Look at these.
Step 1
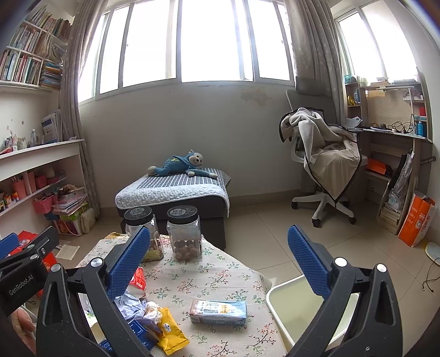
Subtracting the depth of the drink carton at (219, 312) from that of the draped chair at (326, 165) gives fifty-six centimetres.
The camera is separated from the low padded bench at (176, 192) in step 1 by seventy-five centimetres.
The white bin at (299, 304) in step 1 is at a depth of thirty-two centimetres.
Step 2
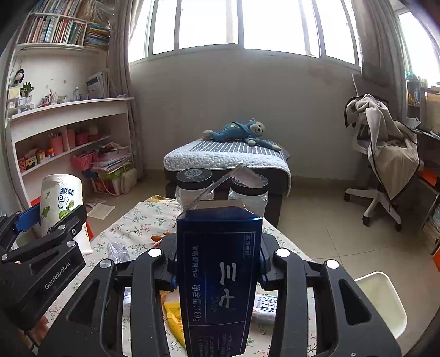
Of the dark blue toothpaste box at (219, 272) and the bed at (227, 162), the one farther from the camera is the bed.
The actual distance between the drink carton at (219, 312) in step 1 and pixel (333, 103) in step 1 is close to one hundred sixty-five centimetres.
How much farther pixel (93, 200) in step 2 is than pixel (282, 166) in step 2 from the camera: forty-four centimetres.
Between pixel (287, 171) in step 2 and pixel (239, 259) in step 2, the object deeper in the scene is pixel (287, 171) in step 2.
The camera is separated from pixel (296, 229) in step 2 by eighty-two centimetres.
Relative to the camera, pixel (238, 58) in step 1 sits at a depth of one hundred nineteen centimetres.
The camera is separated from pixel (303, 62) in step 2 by ninety centimetres.
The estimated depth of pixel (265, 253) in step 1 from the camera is eighty-four centimetres.
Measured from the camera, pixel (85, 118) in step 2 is seventy-three centimetres away.
